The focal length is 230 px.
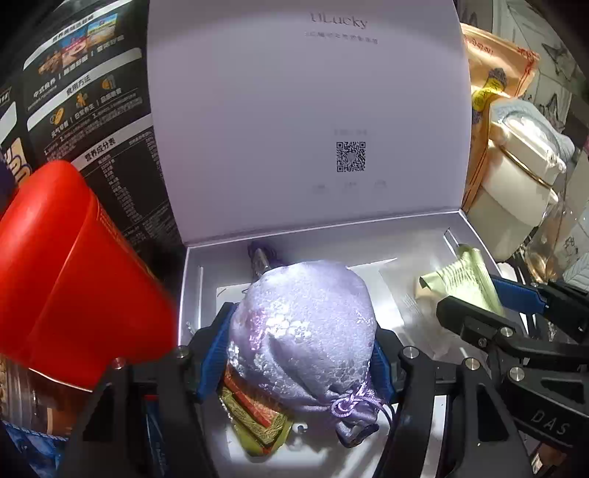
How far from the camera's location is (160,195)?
0.14 m

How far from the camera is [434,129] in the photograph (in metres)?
0.12

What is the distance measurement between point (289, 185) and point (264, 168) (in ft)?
0.06

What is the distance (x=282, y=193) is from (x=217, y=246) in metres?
0.05

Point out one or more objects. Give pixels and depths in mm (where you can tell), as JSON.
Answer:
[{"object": "lilac embroidered drawstring pouch", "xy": [305, 323], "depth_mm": 80}, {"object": "sachet", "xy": [464, 279], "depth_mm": 112}, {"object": "red-and-gold packet", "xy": [254, 411], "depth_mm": 76}, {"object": "open white gift box", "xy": [368, 231], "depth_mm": 155}, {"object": "red canister", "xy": [70, 279]}, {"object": "box lid", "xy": [305, 110], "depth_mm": 105}]

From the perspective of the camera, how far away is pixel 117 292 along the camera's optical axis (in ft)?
0.25

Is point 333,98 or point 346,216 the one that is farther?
point 346,216

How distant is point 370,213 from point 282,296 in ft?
0.30

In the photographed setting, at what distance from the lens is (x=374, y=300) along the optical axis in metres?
0.17

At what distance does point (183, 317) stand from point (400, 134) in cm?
16.8

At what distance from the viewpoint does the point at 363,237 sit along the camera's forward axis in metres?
0.16

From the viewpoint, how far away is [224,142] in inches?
4.26

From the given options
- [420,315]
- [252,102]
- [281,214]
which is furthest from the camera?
[420,315]

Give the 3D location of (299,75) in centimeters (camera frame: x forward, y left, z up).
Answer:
(9.4, -0.3, 9.2)

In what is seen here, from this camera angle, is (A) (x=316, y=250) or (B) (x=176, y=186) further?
(A) (x=316, y=250)

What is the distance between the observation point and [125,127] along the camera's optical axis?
92 mm

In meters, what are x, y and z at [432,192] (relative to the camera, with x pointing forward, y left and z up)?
(0.143, -0.105, 0.042)

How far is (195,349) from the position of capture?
78 millimetres
